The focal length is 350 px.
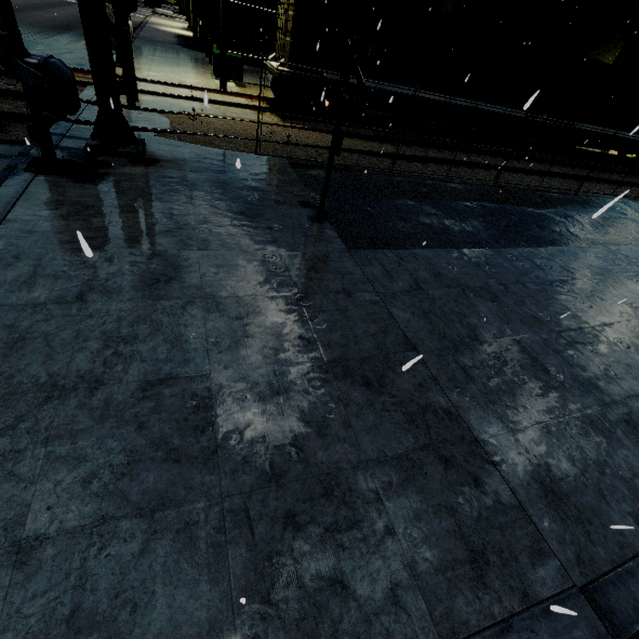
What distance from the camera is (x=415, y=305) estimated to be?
16.9 feet

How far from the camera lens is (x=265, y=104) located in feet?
49.0

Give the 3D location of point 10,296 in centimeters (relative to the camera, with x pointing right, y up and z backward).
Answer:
(-338, 25, -381)

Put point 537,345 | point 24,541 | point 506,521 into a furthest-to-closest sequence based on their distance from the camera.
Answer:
point 537,345
point 506,521
point 24,541

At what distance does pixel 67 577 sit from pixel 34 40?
24.7 m

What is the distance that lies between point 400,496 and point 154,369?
2588 millimetres

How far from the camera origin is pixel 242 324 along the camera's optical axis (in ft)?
13.6

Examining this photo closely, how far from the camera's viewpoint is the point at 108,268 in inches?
177

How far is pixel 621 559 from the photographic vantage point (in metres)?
2.83

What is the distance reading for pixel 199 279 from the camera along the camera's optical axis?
4669mm

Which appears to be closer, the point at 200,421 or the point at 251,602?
the point at 251,602

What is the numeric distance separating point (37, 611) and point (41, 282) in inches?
133

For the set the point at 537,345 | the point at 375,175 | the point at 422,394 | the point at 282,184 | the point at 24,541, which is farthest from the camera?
the point at 375,175

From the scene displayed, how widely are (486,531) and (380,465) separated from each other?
97 cm

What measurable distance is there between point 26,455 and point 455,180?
12.5 meters

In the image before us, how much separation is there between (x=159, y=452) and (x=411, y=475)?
2164 mm

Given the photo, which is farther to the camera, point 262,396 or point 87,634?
point 262,396

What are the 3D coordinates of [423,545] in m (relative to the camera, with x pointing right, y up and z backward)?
(0.80, -1.74, -2.65)

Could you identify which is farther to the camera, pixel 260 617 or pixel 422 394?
pixel 422 394

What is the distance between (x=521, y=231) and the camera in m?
9.70

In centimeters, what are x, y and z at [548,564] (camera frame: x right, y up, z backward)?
(181, -194, -271)

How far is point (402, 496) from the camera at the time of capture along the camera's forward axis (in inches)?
115

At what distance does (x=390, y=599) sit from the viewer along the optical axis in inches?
92.7
